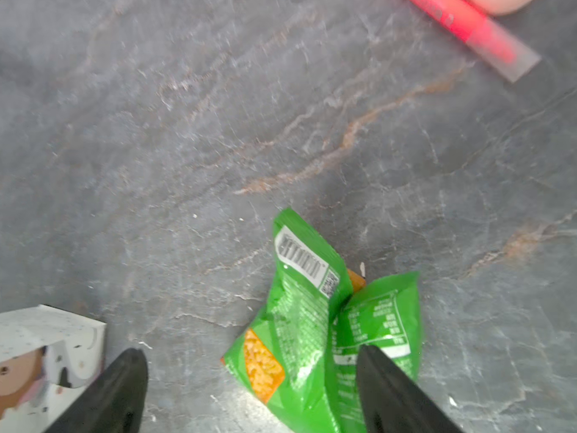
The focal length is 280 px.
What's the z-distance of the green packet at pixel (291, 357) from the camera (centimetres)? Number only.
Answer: 14.6
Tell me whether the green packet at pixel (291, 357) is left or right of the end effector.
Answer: right
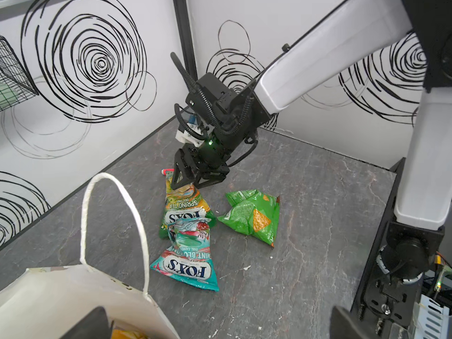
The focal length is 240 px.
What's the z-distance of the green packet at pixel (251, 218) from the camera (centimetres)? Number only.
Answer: 49.2
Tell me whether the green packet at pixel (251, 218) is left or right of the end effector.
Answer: right
